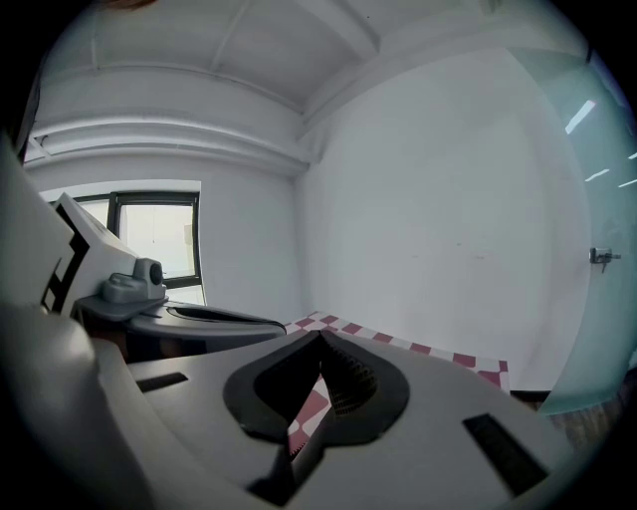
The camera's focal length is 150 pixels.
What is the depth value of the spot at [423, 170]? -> 0.772 meters
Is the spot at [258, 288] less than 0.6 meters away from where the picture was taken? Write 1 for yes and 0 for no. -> 0
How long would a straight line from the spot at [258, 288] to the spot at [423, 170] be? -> 1.684 meters
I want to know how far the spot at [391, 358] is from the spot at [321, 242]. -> 1.420 meters
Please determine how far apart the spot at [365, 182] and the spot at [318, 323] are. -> 1.033 meters
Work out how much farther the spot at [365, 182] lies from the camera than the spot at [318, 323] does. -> 0.416 meters
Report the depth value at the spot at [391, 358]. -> 0.060 meters
